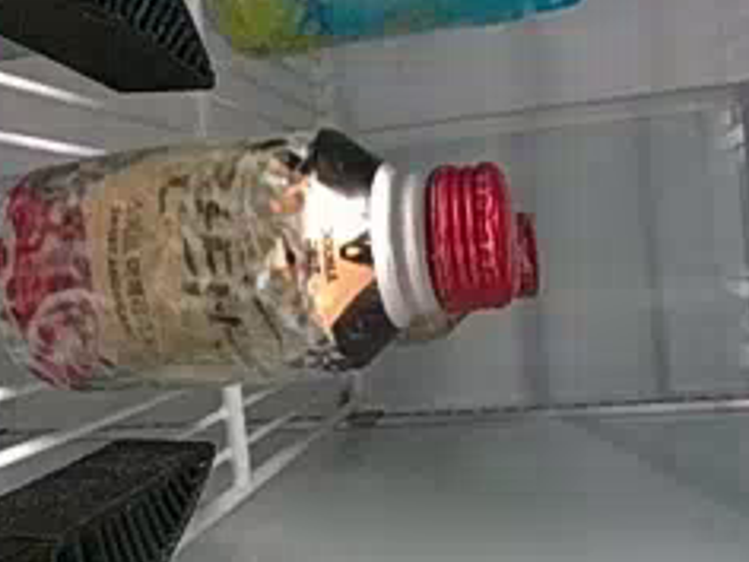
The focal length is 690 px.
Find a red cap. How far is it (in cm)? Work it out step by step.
Pixel: (474, 242)
Edges: (462, 170), (480, 308)
Size in pixels = sqrt((480 - 462)^2 + (308 - 170)^2) = 139 px
Real size: about 3.6 cm
Depth = focal length * real size / size in pixels = 690 * 3.6 / 139 = 17.9 cm
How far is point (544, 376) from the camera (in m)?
0.459
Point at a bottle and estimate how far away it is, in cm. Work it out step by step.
Pixel: (198, 265)
Edges: (236, 147), (261, 380)
Size in pixels = sqrt((261 - 236)^2 + (380 - 147)^2) = 234 px
Real size: about 5.8 cm
Depth = focal length * real size / size in pixels = 690 * 5.8 / 234 = 17.1 cm
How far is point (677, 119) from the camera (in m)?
0.435
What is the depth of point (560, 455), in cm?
33.8
